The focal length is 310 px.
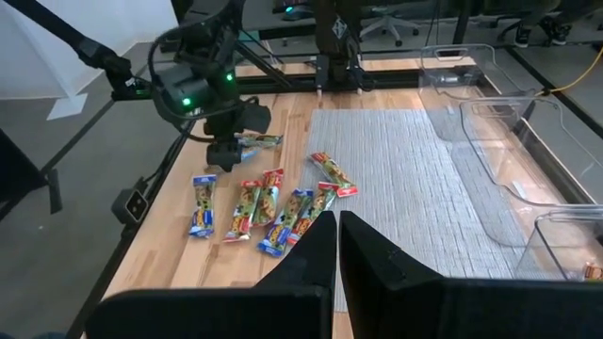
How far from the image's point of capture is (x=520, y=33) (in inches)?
119.18

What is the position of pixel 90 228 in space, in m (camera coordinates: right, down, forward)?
(-1.166, 0.318, 1.620)

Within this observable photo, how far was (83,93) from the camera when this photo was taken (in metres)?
2.765

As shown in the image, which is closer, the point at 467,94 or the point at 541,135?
the point at 541,135

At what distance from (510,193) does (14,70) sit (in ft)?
11.448

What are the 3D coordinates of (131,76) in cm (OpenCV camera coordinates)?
(-49.7, -26.1, 85.1)

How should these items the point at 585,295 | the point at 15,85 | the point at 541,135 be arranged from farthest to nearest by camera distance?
1. the point at 15,85
2. the point at 541,135
3. the point at 585,295

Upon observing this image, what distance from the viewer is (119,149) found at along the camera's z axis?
6.939 ft

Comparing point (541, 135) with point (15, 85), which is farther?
point (15, 85)

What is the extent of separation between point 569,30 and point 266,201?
4.011 metres

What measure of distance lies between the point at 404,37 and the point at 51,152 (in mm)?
3388

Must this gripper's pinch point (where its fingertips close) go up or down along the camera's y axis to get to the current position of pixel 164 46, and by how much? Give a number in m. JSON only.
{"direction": "up", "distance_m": 0.198}

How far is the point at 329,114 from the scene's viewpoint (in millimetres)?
741

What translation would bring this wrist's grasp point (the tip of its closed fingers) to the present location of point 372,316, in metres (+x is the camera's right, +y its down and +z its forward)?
(0.003, 0.013, -0.045)

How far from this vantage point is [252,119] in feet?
1.753

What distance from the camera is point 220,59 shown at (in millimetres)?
436

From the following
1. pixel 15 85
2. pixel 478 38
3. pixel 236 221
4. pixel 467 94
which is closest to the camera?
pixel 236 221

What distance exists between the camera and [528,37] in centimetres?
304.5

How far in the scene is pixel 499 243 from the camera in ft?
1.495

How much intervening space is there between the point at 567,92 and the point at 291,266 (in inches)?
125.45

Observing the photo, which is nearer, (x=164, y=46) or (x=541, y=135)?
(x=164, y=46)

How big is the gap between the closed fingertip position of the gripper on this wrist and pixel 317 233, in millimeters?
26

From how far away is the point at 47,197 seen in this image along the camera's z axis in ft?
5.958

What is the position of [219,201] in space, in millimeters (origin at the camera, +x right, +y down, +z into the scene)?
(-161, 60, 554)

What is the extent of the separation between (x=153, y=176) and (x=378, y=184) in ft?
1.431

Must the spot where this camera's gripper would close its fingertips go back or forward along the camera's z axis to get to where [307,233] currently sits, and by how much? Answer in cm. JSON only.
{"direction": "back", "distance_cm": 2.6}

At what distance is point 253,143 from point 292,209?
0.683ft
